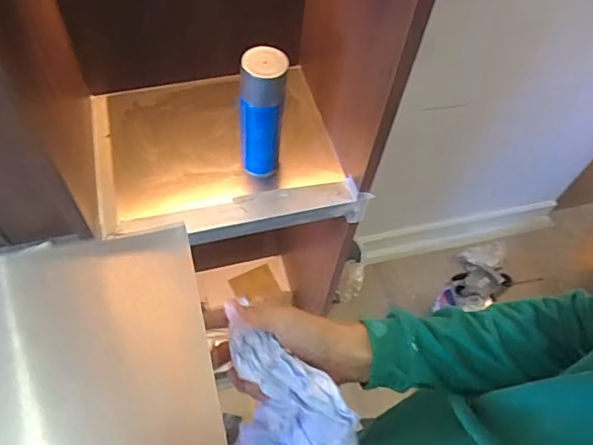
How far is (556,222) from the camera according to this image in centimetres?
189.4

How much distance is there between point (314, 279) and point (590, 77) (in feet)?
3.108

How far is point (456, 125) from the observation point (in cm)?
133.7

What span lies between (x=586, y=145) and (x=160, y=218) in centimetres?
149.0

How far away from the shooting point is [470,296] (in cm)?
139.0

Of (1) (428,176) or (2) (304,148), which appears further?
(1) (428,176)

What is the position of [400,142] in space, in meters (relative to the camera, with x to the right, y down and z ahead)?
(0.276, -0.216, 1.318)

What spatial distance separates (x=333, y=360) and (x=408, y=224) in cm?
126.8

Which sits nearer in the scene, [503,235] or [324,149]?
[324,149]

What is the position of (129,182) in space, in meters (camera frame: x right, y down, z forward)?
(-0.268, -0.064, 0.750)

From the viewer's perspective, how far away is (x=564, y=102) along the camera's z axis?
142.3cm

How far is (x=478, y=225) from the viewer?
69.92 inches

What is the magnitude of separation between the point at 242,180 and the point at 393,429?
48.2 cm

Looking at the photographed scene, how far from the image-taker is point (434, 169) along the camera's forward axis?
1.475 m

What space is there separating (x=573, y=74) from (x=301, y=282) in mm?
946

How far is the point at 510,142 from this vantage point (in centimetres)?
151.1

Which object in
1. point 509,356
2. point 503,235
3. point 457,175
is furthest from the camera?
point 503,235

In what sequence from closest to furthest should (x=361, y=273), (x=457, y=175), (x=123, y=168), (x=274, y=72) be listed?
(x=274, y=72) < (x=123, y=168) < (x=361, y=273) < (x=457, y=175)

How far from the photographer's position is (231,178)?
0.790m

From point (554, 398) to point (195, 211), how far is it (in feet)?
1.839

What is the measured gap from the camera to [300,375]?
0.392m

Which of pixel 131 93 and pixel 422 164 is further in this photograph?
pixel 422 164

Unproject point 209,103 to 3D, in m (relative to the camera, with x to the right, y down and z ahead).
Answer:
(-0.158, -0.214, 0.857)
